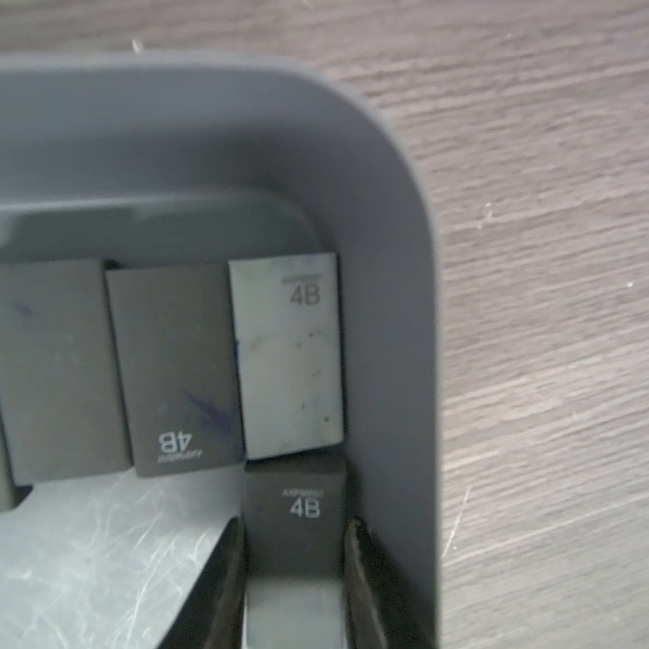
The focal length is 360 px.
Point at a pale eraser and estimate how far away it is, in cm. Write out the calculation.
Position in the image: (287, 348)
Edge pixels: (281, 256), (299, 451)
Size in pixels = √((299 - 281)² + (451 - 256)²) = 196 px
Physical size ≈ 4.4 cm
Depth = focal length × physical size / size in pixels = 360 × 4.4 / 196 = 8.1 cm
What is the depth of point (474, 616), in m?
0.125
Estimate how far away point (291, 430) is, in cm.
8.7
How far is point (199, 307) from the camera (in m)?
0.080
